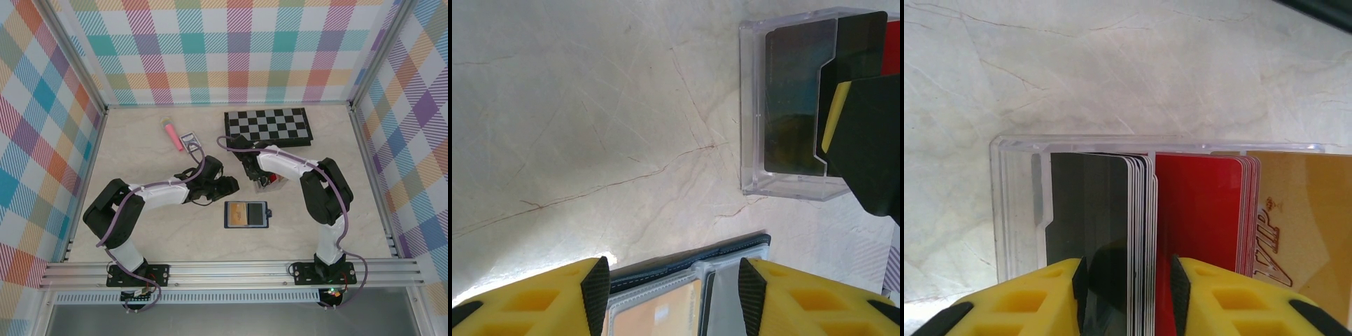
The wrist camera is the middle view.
<question>How far in the gripper's pointing direction does the wallet at pixel (x=682, y=263) lie beyond the fingertips?</question>
<answer>2 inches</answer>
